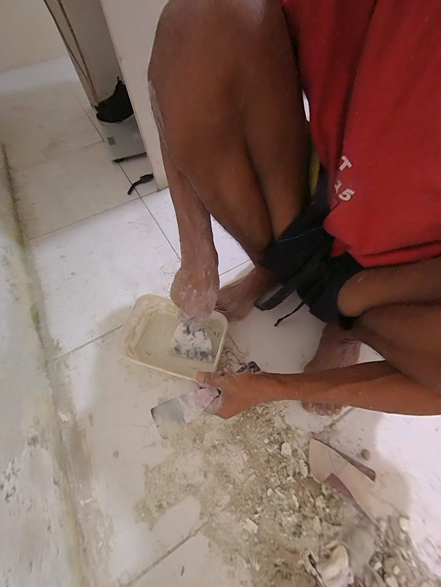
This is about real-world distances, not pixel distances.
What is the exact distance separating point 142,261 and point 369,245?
53.4cm

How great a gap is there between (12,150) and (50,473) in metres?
1.169

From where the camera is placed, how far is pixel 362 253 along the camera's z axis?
279 millimetres

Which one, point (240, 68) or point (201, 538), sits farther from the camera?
point (201, 538)

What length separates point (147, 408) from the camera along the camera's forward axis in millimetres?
445

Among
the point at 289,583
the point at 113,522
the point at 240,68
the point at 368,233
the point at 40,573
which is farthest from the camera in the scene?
the point at 113,522

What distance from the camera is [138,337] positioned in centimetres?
49.7

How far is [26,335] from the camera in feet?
1.563

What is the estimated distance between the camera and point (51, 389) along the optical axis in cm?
46.2

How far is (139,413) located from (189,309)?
253 millimetres

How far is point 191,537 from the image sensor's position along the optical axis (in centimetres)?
35.5

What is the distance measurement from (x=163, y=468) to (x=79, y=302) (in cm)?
42.5

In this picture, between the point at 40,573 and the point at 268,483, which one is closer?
the point at 40,573

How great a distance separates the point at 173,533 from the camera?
0.358 metres

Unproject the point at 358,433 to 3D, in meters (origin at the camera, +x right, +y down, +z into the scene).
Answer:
(0.260, 0.263, 0.417)

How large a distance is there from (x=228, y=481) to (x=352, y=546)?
198 mm

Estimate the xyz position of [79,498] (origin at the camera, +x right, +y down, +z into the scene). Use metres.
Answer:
(-0.242, 0.354, 0.381)

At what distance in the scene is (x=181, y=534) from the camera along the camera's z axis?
0.358 metres

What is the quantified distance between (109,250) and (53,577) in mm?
621

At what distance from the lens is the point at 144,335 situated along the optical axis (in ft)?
1.664

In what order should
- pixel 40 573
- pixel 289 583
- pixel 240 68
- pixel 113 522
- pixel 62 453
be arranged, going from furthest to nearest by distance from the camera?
pixel 62 453 > pixel 113 522 > pixel 289 583 > pixel 40 573 > pixel 240 68

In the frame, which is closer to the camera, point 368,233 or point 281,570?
point 368,233

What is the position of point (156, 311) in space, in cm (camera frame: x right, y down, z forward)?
(-15.2, 4.3, 52.7)
